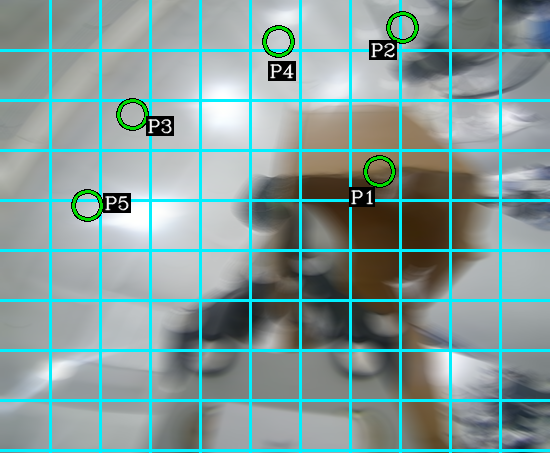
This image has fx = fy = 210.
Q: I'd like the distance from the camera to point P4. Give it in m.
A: 3.73m
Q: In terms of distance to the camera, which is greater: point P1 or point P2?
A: Point P2
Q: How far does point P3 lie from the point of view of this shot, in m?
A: 3.25m
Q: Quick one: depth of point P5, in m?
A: 3.25m
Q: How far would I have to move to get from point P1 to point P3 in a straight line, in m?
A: 4.41m
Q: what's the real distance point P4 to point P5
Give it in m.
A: 4.48m
